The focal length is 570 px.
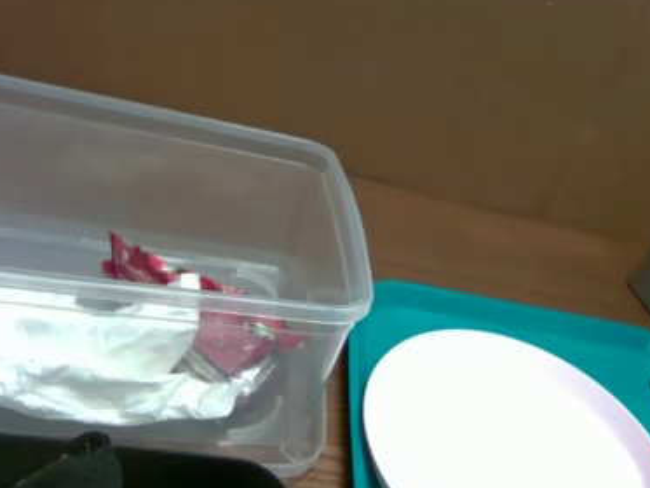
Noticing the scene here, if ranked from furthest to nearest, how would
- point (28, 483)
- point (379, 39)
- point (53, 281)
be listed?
point (379, 39)
point (53, 281)
point (28, 483)

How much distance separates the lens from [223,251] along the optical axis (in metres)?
0.41

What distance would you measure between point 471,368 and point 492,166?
313 mm

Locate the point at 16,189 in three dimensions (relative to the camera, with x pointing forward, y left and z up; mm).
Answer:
(380, 192, 34)

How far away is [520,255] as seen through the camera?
1.821ft

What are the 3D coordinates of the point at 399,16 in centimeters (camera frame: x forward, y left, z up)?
(53.8, -7.2, 21.5)

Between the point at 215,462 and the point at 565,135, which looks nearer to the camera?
the point at 215,462

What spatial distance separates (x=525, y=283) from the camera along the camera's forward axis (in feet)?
1.67

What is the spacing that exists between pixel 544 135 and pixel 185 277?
17.60 inches

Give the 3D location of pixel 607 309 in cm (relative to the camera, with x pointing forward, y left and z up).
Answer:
(50.3, -26.5, -6.1)

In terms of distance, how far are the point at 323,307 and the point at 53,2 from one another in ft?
1.53

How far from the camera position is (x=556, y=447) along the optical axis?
1.065 feet

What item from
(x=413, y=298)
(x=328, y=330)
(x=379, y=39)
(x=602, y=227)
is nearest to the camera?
(x=328, y=330)

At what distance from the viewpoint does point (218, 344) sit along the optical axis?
0.25 metres

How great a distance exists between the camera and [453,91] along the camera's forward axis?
0.57 m

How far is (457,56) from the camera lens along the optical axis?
0.56 m

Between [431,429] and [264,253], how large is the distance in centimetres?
17.5

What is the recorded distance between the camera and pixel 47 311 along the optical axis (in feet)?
0.88

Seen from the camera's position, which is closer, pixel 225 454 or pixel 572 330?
pixel 225 454

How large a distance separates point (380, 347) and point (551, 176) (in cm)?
35.5

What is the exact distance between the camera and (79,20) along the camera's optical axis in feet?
1.81

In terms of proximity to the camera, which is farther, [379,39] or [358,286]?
[379,39]

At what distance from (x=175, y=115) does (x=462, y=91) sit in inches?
12.69
